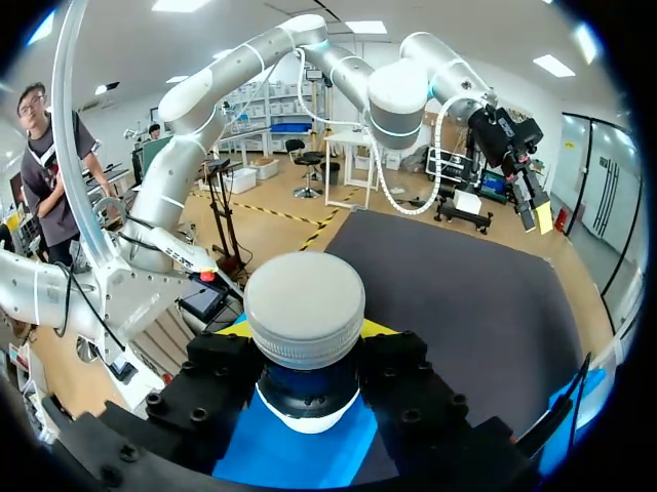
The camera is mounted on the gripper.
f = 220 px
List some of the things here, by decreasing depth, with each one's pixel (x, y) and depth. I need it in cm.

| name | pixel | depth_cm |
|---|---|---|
| white storage box | [287, 108] | 359.3 |
| white storage box | [393, 158] | 348.1 |
| white storage box | [361, 163] | 317.9 |
| white storage box | [264, 172] | 288.6 |
| black trash bin | [335, 167] | 265.6 |
| white storage box | [241, 180] | 252.8 |
| white table | [240, 137] | 250.0 |
| black stool | [309, 160] | 232.7 |
| white table | [349, 139] | 191.4 |
| white storage box | [467, 202] | 189.0 |
| black tripod | [231, 262] | 141.8 |

